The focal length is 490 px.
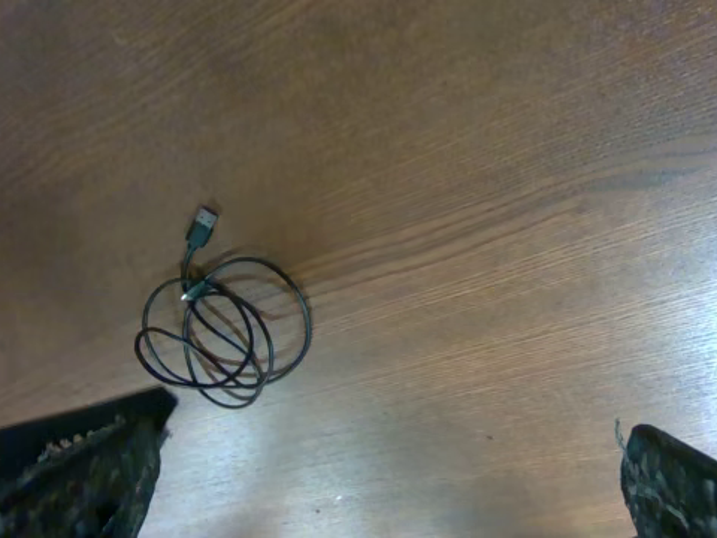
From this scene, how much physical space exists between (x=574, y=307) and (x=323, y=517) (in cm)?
29.9

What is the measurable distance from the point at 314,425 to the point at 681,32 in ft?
1.205

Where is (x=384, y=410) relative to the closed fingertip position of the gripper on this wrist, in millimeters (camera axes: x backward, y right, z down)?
(-286, 14, 76)

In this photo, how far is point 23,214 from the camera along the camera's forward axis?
418 millimetres

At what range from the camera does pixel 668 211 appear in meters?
0.270

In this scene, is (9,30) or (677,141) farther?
(9,30)

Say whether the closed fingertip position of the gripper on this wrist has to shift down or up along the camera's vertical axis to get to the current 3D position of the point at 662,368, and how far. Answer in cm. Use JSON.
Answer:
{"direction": "down", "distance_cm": 3.1}

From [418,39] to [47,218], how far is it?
1.086 feet

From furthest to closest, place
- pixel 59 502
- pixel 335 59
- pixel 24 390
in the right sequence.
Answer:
pixel 24 390
pixel 335 59
pixel 59 502

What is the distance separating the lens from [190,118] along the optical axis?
13.46 inches

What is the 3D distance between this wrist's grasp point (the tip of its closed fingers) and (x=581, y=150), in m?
0.241

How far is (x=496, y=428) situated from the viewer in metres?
0.356

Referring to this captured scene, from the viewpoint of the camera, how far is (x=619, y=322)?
0.989 ft

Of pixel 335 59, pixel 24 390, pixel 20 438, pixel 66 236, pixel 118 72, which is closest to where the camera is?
pixel 20 438

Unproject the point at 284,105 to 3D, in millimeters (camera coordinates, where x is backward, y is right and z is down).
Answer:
(-319, -47, -106)

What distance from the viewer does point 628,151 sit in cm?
26.6

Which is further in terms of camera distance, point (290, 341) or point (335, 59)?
point (290, 341)

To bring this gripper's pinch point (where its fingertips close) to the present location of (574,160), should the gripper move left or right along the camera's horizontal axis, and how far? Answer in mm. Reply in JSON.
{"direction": "right", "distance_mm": 121}

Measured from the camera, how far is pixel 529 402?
341 mm

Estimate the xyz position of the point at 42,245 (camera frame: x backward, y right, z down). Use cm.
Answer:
(-42.4, -26.4, -1.9)

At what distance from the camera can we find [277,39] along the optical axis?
12.01 inches

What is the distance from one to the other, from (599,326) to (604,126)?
127 mm

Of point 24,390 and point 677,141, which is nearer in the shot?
point 677,141

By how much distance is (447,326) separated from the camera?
339 millimetres

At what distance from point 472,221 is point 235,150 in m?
0.169

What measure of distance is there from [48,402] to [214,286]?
0.252m

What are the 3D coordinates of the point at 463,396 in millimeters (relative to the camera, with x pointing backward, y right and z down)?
(-356, 79, 95)
